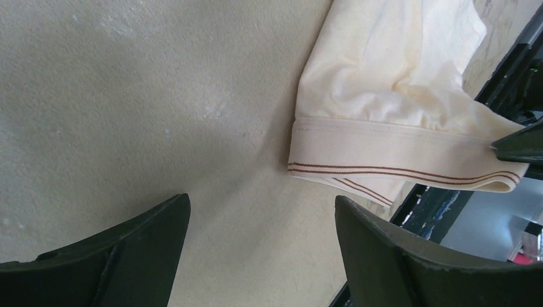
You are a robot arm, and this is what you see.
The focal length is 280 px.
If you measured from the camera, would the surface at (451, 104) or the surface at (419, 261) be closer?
the surface at (419, 261)
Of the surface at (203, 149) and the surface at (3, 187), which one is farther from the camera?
the surface at (203, 149)
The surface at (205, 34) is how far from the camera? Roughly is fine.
14 cm
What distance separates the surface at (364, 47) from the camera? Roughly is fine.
18 cm
